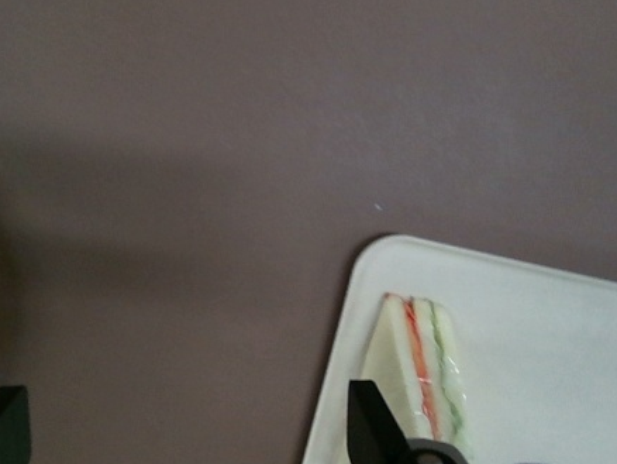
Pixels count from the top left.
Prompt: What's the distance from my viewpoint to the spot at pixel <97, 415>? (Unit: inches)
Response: 16

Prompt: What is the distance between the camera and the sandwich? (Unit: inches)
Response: 17

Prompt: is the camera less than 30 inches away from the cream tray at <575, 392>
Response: Yep.

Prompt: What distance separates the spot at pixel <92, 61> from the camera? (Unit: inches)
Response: 14

